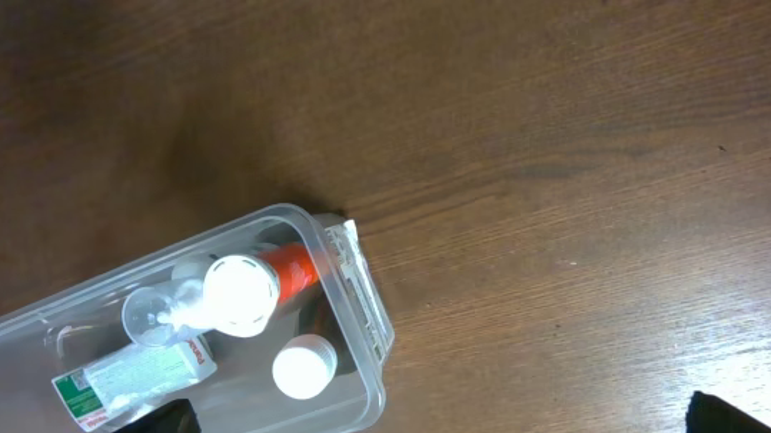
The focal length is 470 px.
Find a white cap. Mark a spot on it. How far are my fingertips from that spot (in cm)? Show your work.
Where the fingertips would meet: pixel (424, 425), depth ≈ 9.5 cm
White cap: pixel (306, 359), depth ≈ 23.9 cm
Forward = object depth - fingertip depth = 23.9 - 9.5 = 14.4 cm
Right of the fingertips ≈ -6.1 cm
Down from the fingertips ≈ 1.9 cm
Distance = sqrt(forward^2 + right^2 + down^2) = sqrt(14.4^2 + (-6.1)^2 + 1.9^2) = 15.8 cm
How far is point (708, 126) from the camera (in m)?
0.299
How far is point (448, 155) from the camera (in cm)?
32.5
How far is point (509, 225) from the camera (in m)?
0.327
